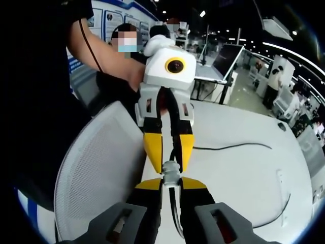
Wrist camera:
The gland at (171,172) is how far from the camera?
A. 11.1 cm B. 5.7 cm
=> A.
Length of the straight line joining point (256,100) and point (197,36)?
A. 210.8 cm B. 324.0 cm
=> B.
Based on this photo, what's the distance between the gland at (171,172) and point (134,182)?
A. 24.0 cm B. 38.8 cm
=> A.
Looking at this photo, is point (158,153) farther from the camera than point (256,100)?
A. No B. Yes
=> A.
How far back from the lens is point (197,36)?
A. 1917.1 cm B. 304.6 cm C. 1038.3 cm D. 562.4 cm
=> B.
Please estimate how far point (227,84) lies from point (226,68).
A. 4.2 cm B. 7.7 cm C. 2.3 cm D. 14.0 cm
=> D.
